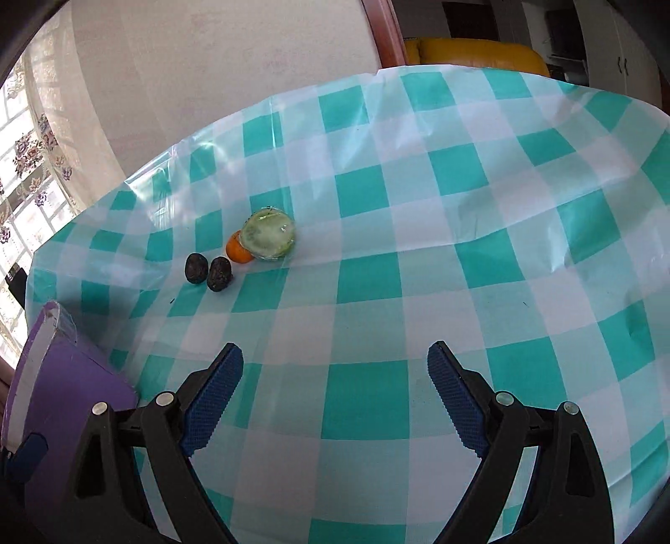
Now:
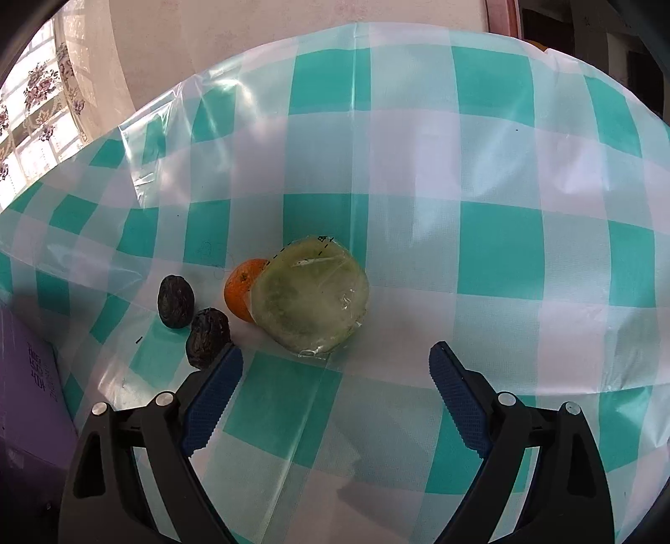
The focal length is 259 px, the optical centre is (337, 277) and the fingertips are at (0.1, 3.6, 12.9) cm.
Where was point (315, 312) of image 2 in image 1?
[270, 237]
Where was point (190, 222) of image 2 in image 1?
[197, 229]
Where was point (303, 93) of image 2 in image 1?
[250, 144]
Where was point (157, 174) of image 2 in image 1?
[168, 207]
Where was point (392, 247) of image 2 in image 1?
[305, 206]
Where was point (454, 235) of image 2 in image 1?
[333, 192]
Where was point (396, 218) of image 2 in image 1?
[304, 193]
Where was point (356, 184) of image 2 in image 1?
[282, 182]
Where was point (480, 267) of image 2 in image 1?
[351, 202]
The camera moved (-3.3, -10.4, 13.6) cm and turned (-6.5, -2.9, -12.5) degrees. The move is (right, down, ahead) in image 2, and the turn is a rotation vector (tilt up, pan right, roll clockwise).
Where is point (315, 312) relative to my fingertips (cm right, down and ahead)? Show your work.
Same point in image 1: (270, 237)
Lens distortion: small
Corrected for the turn = (270, 237) rotated by (6.5, 2.9, 12.5) degrees = (296, 195)
Disparity in y = 195 - 312 = -117 px
Pixels from centre = 195 - 277 = -82 px
Depth = (focal length * move down - pixels from centre * move ahead) / disparity = (259 * (-10.4) - (-82) * 13.6) / (-117) = (-2693.6 - (-1115.2)) / (-117) = -1578.4 / (-117) = 13.5 cm
Right of the camera = (x - centre x) * depth / focal length = (315 - 337) * 13.5 / 259 = -1.1 cm
Down from the camera = (y - centre y) * depth / focal length = (312 - 277) * 13.5 / 259 = 1.8 cm
From the fingertips = (right, down, depth) - fingertips = (-1.1, 1.8, 13.5) - (0.1, 3.6, 12.9) = (-1.2, -1.8, 0.6) cm
Between the fingers? maybe
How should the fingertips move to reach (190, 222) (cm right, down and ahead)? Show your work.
Same point in image 1: (197, 229)
Lens distortion: too large to triangulate
Depth by eye: about 20.9 cm
Right of the camera: about -13.7 cm
Down from the camera: about -5.1 cm
From the fingertips = (right, down, depth) - fingertips = (-13.7, -5.1, 20.9) - (0.1, 3.6, 12.9) = (-13.8, -8.7, 8.0) cm
Between the fingers? no
